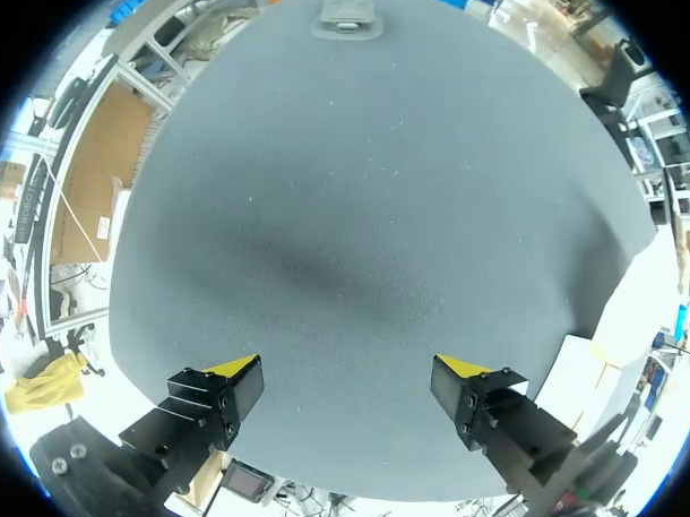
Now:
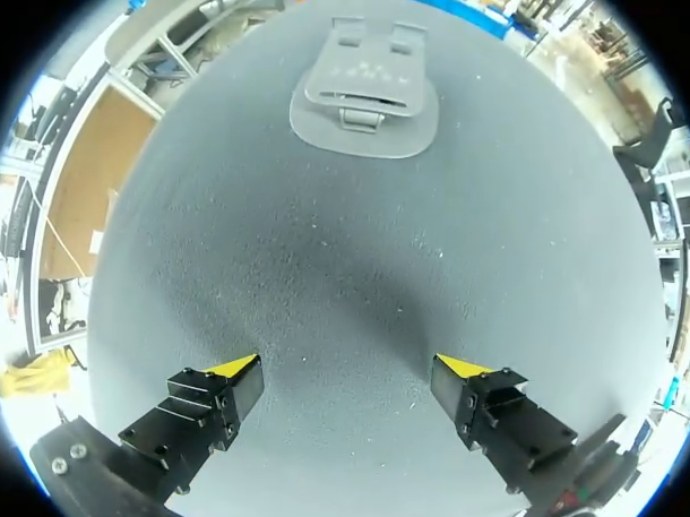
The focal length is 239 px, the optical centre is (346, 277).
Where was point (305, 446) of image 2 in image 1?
[334, 164]
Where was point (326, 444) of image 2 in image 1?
[349, 159]
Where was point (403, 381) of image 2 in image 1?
[391, 113]
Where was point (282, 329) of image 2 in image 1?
[316, 95]
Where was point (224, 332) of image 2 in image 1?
[280, 104]
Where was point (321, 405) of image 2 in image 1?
[343, 129]
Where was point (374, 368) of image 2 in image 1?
[372, 106]
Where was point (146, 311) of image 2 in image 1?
[216, 117]
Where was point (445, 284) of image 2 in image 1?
[400, 75]
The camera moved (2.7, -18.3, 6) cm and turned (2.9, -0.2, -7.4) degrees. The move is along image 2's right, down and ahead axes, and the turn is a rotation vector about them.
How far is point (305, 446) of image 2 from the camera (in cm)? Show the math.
Match in image 1: (334, 164)
Lens distortion: too large to triangulate
Depth ≈ 11.7 cm
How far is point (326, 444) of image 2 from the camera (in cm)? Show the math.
Match in image 1: (349, 159)
Lens distortion: too large to triangulate
Depth ≈ 11.7 cm
